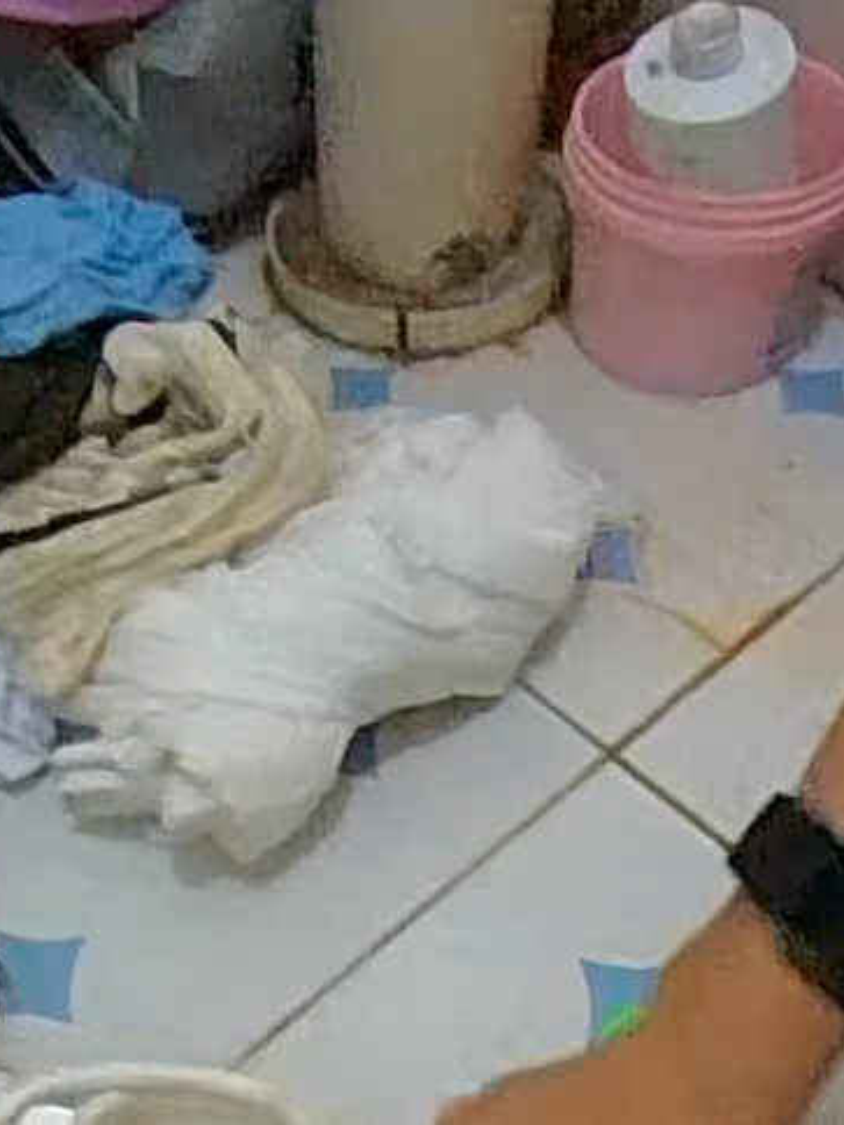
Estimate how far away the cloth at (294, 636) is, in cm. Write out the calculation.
Opposite edges: (78, 818), (545, 427)
Real span: about 23.2 cm
Span in the image = sqrt((545 - 78)^2 + (818 - 427)^2) = 609 px
Focal length: about 1550 px
Depth = focal length * real span / span in the image = 1550 * 23.2 / 609 = 59.0 cm
